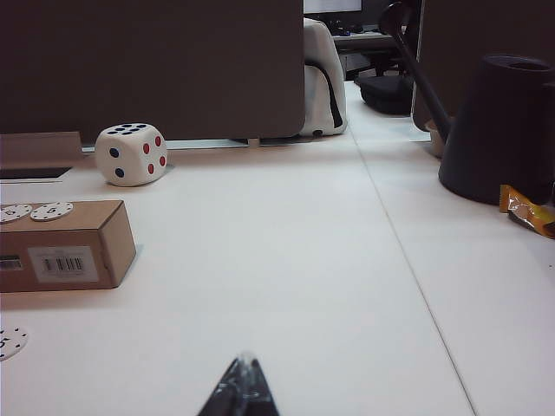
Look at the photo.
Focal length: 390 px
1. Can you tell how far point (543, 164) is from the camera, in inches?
~19.0 in.
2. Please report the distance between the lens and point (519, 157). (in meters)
~0.482 m.
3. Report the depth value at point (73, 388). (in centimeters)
~28.5 cm.
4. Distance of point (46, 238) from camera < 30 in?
Yes.
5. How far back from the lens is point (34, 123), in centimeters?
~75.1 cm.
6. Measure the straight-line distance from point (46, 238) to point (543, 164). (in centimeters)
~55.4 cm.
